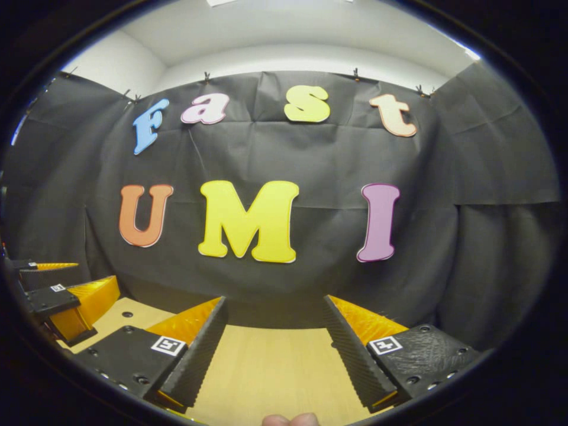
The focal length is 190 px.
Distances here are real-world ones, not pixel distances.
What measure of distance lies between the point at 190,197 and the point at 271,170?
0.33 metres

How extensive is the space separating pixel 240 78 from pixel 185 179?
712mm

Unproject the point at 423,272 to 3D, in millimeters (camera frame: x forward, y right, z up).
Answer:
(586, 576, -269)

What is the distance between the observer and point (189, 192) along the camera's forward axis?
673mm

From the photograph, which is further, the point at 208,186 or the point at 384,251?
the point at 208,186

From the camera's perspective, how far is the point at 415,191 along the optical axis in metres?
0.63

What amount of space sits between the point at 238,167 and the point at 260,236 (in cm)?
30.7

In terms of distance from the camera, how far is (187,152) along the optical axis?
69.6 centimetres

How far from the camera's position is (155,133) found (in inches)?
28.53

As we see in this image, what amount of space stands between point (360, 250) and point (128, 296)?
3.530 ft

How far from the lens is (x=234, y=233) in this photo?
647mm

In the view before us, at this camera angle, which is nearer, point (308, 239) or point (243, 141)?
point (308, 239)

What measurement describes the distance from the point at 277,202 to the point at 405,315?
77.1cm

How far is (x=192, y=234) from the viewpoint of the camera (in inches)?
25.57

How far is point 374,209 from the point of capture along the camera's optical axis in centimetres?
62.4

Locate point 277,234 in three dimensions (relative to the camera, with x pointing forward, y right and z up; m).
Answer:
(0.641, -0.021, -0.081)

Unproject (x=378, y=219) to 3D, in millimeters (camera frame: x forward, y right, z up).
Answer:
(618, 340, -25)

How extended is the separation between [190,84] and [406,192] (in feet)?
4.24

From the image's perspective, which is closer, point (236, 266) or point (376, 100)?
point (236, 266)

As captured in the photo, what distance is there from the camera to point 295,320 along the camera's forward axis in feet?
2.05

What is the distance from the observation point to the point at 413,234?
2.013 ft
